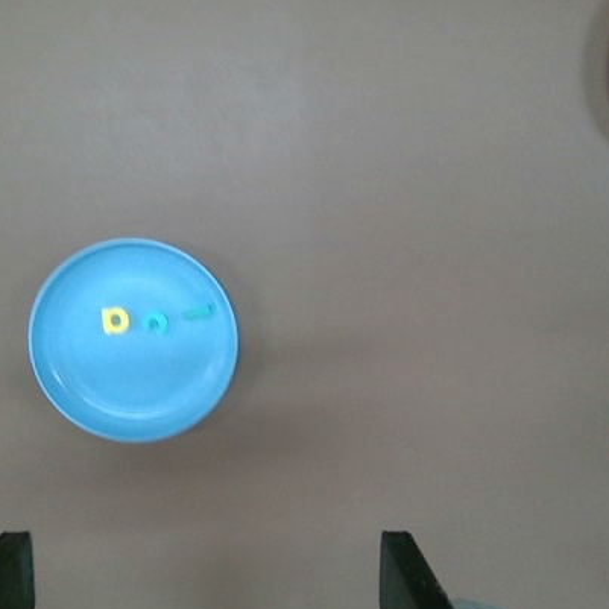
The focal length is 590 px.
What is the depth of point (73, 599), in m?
0.631
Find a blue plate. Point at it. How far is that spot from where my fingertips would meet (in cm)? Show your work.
Where the fingertips would meet: pixel (209, 543), depth ≈ 16.4 cm
Blue plate: pixel (131, 325), depth ≈ 57.8 cm
Ahead = object depth − fingertip depth = 57.8 − 16.4 = 41.4 cm
Right of the fingertips ≈ -10.2 cm
Down from the fingertips ≈ -5.8 cm
Total distance = √(ahead² + right² + down²) = √(41.4² + (-10.2)² + (-5.8)²) = 43.0 cm
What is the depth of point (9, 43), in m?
0.529
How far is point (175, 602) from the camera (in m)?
0.641
